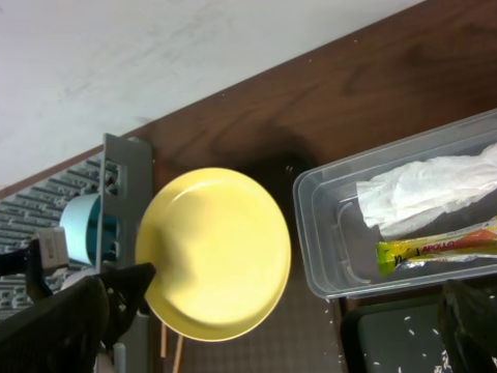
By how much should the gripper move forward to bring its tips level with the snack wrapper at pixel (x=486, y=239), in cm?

about 21.2 cm

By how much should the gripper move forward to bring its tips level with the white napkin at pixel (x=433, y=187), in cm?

about 25.9 cm

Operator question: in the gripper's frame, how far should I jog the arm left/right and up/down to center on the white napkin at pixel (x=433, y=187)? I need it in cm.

right: 17.7 cm, then down: 8.1 cm

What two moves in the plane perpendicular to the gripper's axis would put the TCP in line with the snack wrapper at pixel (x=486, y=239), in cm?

right: 21.7 cm, then down: 11.8 cm

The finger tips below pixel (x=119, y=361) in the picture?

no

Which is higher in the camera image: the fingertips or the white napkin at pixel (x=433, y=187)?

the white napkin at pixel (x=433, y=187)

